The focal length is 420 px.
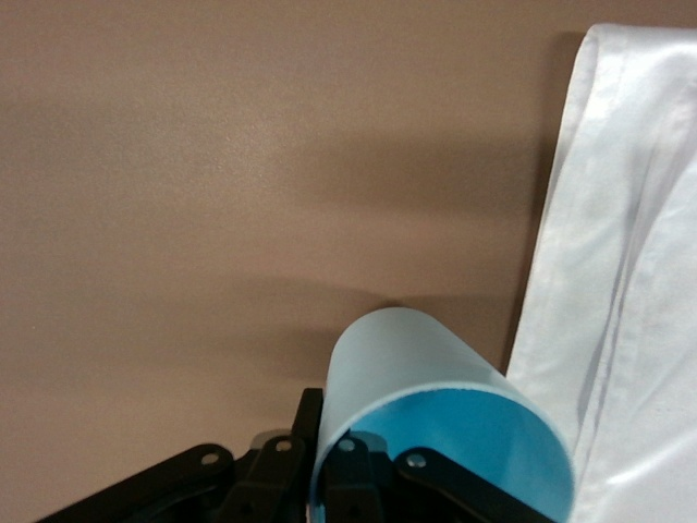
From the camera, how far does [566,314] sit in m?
0.196

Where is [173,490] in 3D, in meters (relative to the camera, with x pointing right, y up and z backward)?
(-0.041, -0.052, -0.097)

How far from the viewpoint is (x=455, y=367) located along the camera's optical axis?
12.4 centimetres

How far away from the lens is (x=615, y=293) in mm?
192

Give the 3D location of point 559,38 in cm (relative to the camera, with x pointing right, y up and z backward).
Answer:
(8.5, 9.4, -17.2)

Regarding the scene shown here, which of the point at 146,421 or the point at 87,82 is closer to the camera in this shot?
the point at 87,82

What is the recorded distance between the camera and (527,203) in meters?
0.188

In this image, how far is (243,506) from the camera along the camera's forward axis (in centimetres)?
8.7

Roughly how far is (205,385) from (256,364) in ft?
0.099

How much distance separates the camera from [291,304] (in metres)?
0.205

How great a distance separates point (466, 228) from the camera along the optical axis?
0.192 metres

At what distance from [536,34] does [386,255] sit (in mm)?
111

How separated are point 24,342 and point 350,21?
225mm

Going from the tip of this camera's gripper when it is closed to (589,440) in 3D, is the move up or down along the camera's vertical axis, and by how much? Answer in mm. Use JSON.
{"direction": "down", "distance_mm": 25}

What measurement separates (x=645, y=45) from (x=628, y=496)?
214 millimetres

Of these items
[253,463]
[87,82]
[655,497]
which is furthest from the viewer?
[655,497]

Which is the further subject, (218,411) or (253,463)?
(218,411)

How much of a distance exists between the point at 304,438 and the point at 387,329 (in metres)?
0.056

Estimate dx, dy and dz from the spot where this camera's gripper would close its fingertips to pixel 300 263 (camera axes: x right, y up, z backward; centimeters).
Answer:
(-1.4, 6.4, -3.6)

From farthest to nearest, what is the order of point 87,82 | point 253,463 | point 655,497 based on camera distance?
point 655,497 > point 87,82 > point 253,463

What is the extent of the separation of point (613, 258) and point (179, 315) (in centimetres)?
20.7

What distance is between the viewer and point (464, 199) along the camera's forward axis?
7.45 inches

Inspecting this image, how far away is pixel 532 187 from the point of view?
0.186m

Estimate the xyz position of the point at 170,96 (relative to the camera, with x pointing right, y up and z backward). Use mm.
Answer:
(-80, 75, -185)

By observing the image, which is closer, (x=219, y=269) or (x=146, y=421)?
(x=219, y=269)

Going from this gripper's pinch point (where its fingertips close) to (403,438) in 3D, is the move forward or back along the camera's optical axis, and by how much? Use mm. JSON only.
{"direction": "forward", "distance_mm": 24}

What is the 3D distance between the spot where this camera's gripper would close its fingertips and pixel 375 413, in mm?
39
